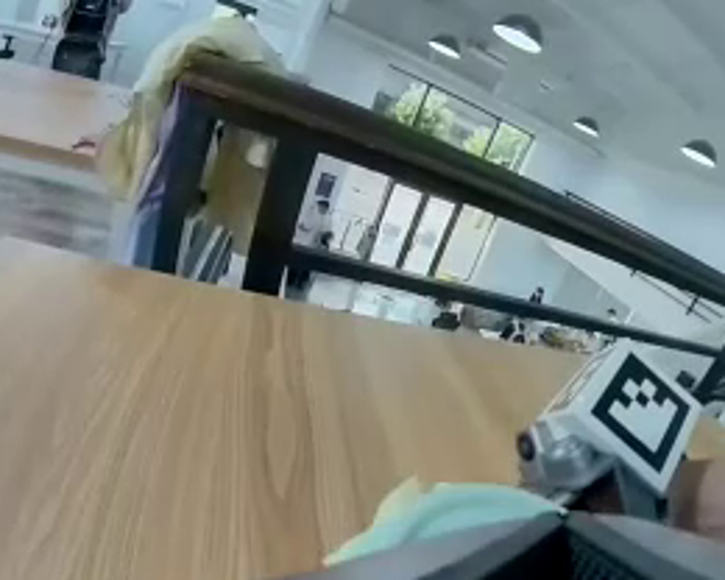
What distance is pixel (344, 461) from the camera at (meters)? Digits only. 0.37
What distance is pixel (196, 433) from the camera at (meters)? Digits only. 0.36
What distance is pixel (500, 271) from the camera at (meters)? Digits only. 7.21
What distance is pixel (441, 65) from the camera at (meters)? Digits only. 6.14
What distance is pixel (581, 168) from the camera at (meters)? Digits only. 6.28
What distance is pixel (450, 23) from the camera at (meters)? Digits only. 5.66
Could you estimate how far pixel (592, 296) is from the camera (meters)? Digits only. 6.11
